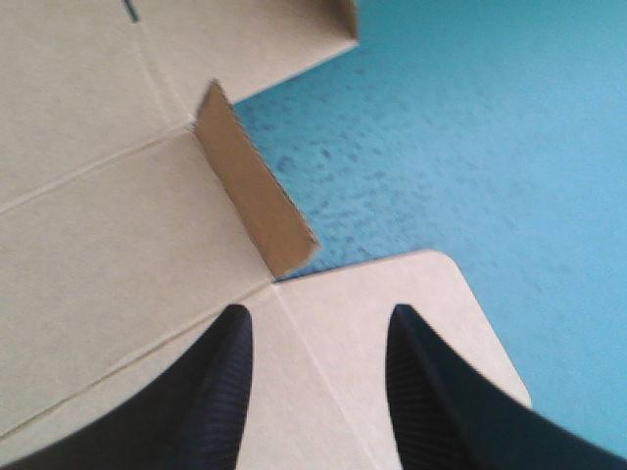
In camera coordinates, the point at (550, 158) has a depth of 30.5 cm.
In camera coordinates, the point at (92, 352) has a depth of 25.0 cm.
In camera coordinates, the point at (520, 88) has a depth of 30.2 cm.
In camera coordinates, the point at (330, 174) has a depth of 27.7 cm.
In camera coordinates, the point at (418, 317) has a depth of 10.8 cm.
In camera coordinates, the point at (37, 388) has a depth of 24.4 cm.
